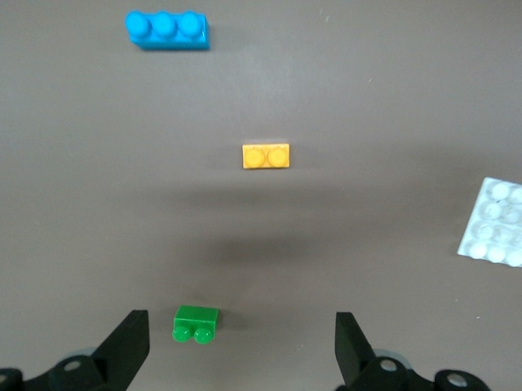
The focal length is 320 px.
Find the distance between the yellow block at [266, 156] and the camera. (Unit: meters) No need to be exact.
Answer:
0.43 meters.
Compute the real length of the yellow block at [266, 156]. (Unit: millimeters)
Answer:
62 millimeters.
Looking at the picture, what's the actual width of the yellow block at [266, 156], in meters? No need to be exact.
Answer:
0.03 meters.
